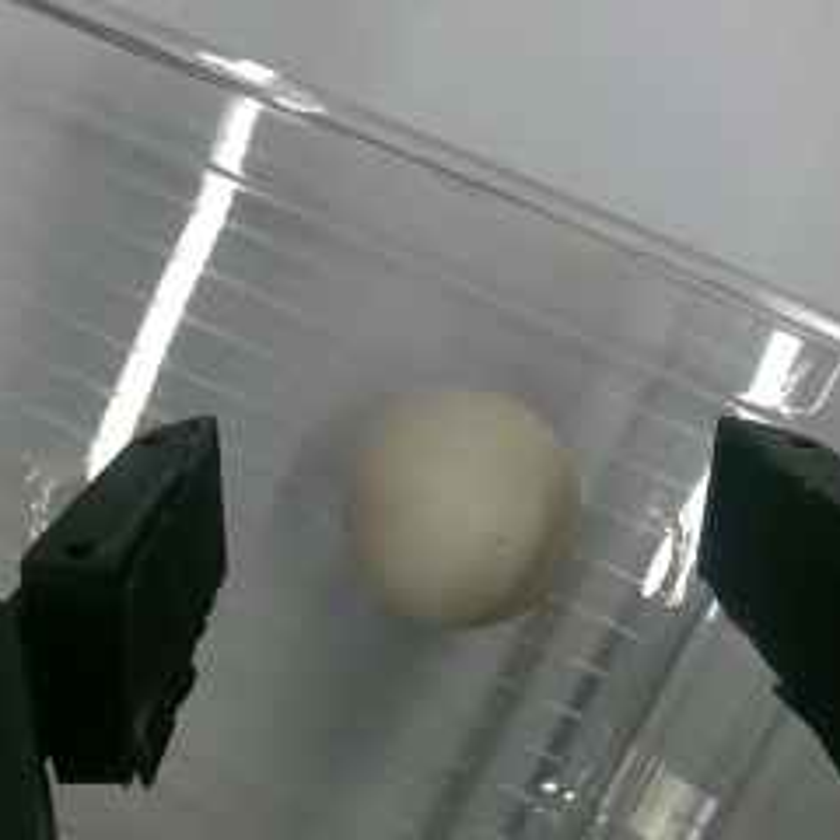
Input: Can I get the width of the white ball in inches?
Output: ~1.8 inches
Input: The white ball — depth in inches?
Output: ~5.6 inches
